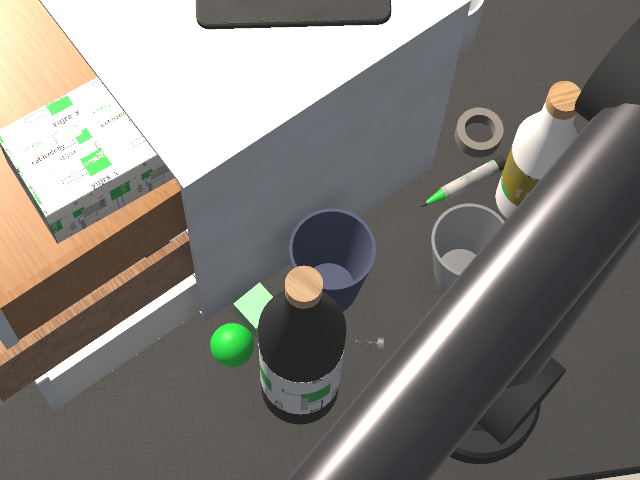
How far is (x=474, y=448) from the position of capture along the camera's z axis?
1347 mm

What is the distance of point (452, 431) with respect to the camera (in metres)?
0.882

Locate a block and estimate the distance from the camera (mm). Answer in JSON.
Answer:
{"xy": [252, 307], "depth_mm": 1394}

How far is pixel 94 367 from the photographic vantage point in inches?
53.29

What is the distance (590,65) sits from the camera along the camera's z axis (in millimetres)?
1538

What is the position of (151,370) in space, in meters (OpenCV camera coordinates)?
(-0.165, 0.128, 1.403)

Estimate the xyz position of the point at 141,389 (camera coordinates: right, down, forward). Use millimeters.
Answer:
(-174, 146, 1396)

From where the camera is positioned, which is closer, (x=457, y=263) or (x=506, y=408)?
(x=506, y=408)

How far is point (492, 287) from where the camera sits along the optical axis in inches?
35.24

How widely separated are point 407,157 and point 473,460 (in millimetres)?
301

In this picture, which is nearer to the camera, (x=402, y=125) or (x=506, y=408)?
(x=506, y=408)

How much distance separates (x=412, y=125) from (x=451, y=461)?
1.066 feet

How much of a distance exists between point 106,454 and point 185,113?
399 mm

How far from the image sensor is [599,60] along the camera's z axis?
154.0 centimetres

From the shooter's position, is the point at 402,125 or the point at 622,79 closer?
the point at 622,79

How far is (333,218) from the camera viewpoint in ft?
4.463

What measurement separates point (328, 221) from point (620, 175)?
48.8 cm

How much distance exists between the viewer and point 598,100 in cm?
94.6
